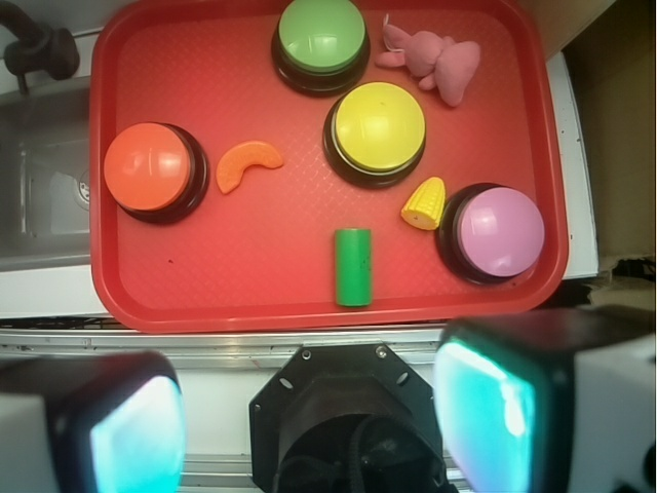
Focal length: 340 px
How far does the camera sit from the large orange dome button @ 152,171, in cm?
26.7cm
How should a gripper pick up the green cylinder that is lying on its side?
Grasp it gently across its narrow width, with the fingers on either long side, so that it does not roll away.
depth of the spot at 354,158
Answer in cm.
26.7cm
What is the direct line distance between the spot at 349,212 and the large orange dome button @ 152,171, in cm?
16.7cm
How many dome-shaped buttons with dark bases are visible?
Four.
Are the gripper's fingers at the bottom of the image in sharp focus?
No, they are blurred.
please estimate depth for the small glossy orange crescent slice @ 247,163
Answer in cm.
29.1cm
